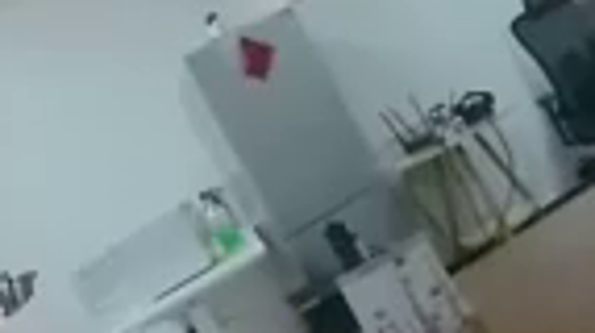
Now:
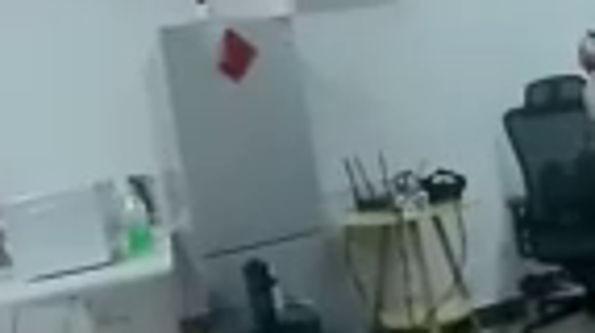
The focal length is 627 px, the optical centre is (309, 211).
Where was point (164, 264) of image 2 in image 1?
[255, 254]
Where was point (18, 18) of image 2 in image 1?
[50, 95]
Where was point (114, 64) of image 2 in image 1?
[154, 102]
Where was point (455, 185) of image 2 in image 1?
[484, 102]
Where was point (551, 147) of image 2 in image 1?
[560, 40]
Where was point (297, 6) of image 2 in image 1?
out of view
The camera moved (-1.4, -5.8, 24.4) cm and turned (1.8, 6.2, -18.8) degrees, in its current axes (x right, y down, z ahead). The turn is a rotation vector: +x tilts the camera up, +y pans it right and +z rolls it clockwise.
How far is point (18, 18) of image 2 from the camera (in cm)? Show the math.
Same point in image 1: (50, 95)
Lens distortion: too large to triangulate
Depth by eye: about 258.4 cm
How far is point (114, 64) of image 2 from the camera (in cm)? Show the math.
Same point in image 1: (154, 102)
Lens distortion: too large to triangulate
Depth by eye: about 267.3 cm
